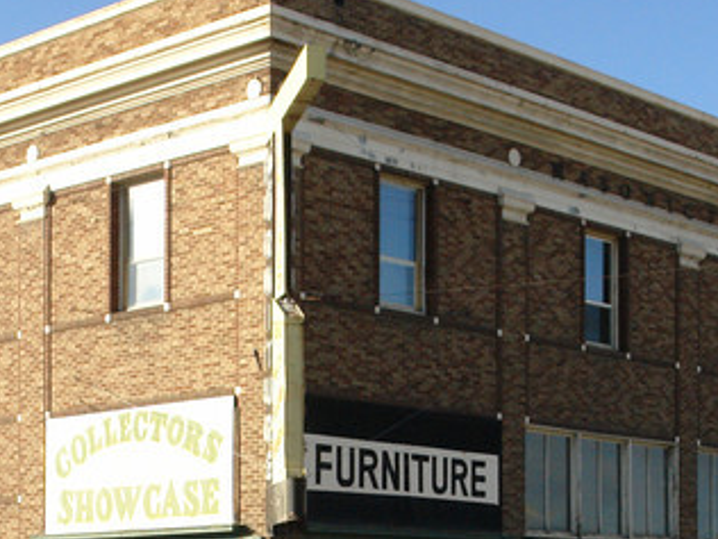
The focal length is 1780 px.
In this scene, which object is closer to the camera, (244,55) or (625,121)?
(244,55)

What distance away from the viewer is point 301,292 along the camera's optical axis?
26.2 meters

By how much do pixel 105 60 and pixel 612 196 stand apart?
33.1 ft

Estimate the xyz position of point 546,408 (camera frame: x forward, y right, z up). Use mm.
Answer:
(31260, 3250, -2418)

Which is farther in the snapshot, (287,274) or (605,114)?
(605,114)

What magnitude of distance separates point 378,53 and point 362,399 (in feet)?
17.4

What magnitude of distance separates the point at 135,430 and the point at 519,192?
7889mm

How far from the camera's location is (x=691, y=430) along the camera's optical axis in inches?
1383

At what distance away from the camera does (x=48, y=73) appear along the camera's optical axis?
2990 cm

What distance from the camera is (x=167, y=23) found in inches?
1099

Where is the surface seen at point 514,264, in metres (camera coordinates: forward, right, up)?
(30.56, 2.63, 0.07)

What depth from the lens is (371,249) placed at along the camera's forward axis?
91.0 feet

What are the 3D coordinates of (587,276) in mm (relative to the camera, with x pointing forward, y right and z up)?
(32852, 4138, -134)

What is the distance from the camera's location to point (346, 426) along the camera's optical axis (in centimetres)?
2669

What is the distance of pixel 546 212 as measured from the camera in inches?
1242

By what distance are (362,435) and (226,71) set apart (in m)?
5.86

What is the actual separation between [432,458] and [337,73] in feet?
20.5

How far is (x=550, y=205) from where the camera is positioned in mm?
31585

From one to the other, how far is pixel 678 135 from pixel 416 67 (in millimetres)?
8697

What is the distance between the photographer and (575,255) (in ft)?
106
